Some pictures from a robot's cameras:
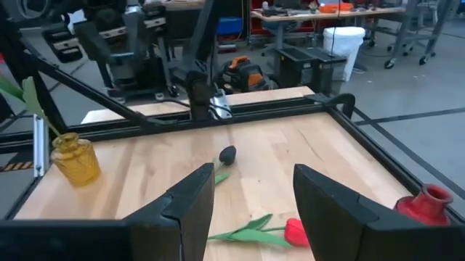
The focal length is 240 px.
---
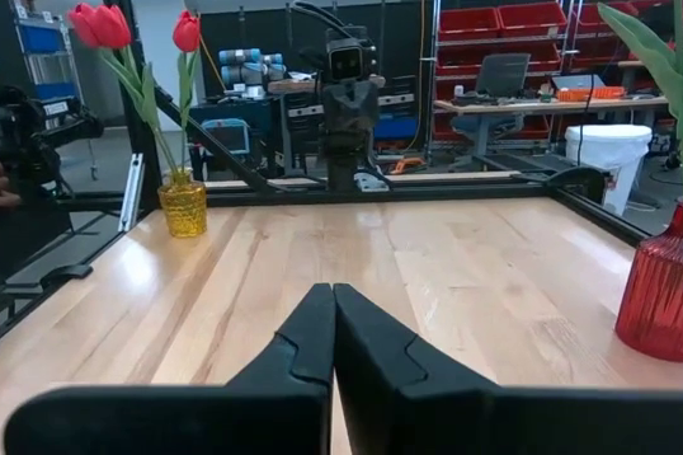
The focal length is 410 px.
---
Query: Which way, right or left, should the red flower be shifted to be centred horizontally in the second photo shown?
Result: right
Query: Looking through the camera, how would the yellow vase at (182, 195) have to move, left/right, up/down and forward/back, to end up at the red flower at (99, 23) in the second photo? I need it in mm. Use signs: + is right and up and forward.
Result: (-45, 178, -175)
